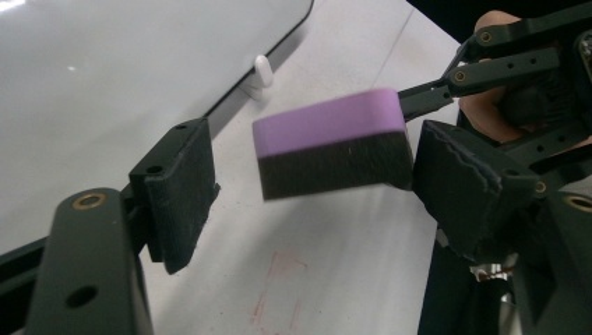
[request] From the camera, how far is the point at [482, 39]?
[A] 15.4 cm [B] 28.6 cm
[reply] [A]
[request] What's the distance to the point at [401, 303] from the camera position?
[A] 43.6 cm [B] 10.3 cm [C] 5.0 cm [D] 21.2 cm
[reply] [D]
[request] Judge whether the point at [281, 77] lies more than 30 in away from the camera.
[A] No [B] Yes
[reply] [A]
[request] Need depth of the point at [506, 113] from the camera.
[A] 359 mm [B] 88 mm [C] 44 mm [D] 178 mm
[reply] [D]
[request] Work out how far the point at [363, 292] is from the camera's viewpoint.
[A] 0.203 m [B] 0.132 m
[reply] [A]
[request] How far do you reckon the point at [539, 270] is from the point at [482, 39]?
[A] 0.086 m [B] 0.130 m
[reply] [B]
